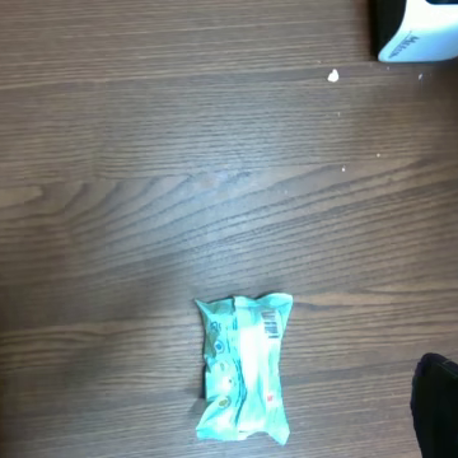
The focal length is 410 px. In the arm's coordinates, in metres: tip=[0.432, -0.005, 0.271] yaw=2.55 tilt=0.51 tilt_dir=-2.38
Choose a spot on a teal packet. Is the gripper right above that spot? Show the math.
Teal packet: at (244, 322)
Going straight down, the gripper lands at: (151, 279)
Error right in the picture ≈ 0.080 m
Error up in the picture ≈ -0.034 m
Picture right, in the arm's axes = (cos(yaw), sin(yaw)) = (cos(2.55), sin(2.55)) = (-0.830, 0.558)
Picture up, in the arm's axes = (-sin(yaw), cos(yaw)) = (-0.558, -0.830)
Move = error right × picture right + error up × picture up = 0.080 × (-0.830, 0.558) + (-0.034) × (-0.558, -0.830) = (-0.047, 0.073) m
Target = tip + move = (0.432, -0.005) + (-0.047, 0.073) = (0.385, 0.068) m
Distance to move = √((-0.047)² + 0.073²) = 0.087 m
Lined up (within 0.02 m)? 0.087 ≥ 0.02, so no
